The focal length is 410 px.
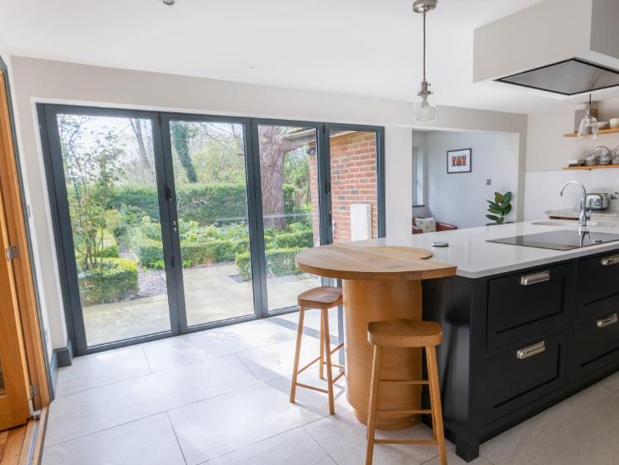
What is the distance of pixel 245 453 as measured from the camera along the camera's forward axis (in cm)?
206

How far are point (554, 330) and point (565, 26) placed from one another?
5.44 ft

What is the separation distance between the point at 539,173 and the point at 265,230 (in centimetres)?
415

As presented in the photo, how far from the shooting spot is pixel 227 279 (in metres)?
4.08

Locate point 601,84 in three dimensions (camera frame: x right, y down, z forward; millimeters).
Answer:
(2008, -1014, 2669)

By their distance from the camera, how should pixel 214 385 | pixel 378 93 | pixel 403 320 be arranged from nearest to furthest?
pixel 403 320 → pixel 214 385 → pixel 378 93

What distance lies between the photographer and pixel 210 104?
3631 mm

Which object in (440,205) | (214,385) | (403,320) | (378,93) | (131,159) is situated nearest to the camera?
(403,320)

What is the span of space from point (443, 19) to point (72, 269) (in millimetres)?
3293

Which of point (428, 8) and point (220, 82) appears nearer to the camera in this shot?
point (428, 8)

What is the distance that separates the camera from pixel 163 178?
3.66 m

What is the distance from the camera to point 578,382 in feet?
7.49

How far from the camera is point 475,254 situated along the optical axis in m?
2.12

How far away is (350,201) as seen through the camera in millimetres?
4787

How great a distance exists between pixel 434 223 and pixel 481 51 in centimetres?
485

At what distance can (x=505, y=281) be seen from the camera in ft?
6.07

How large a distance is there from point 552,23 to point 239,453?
2.88 metres

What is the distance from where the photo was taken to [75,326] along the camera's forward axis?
3.49m

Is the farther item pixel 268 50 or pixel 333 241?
pixel 333 241

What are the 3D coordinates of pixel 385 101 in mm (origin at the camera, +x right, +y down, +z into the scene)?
(860, -1444, 4509)

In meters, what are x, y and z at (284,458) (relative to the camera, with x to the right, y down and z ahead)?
(-0.12, 1.12, 1.99)

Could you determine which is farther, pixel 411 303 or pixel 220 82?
pixel 220 82

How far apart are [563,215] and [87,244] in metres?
5.15
